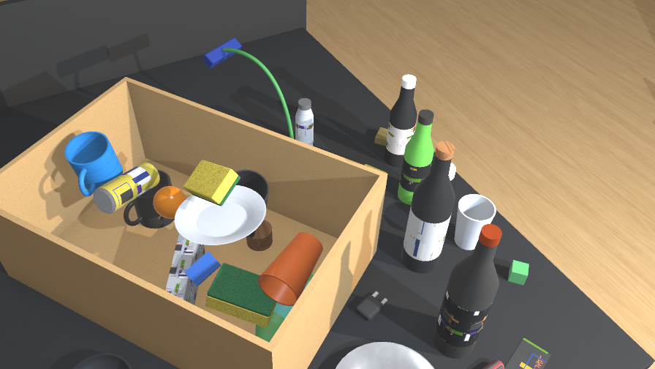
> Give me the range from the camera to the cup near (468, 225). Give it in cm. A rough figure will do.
116 cm
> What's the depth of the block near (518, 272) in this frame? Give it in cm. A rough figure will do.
114 cm
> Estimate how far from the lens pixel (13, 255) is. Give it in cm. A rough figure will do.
105 cm
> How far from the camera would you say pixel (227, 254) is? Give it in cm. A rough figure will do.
119 cm
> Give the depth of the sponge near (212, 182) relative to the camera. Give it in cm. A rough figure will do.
104 cm
